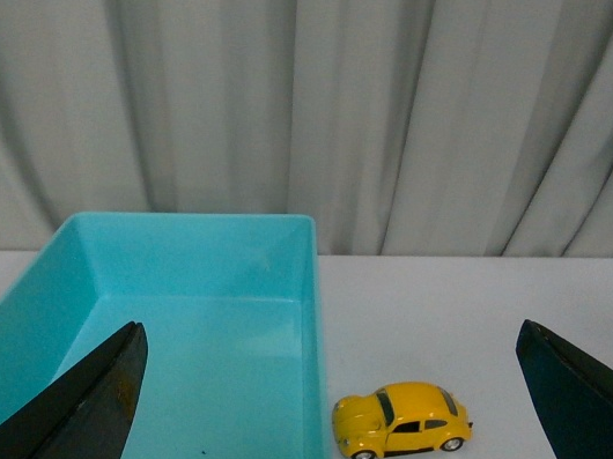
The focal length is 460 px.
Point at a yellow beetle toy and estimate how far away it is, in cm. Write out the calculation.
Location: (401, 421)
Edges: (396, 383), (406, 452)
Apparent span = sqrt((406 - 396)^2 + (452 - 383)^2) = 70 px
Physical span ≈ 5.0 cm
Depth = focal length * physical span / apparent span = 460 * 5.0 / 70 = 32.9 cm
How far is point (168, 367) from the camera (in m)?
0.417
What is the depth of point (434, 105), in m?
0.448
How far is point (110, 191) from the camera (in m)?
0.506
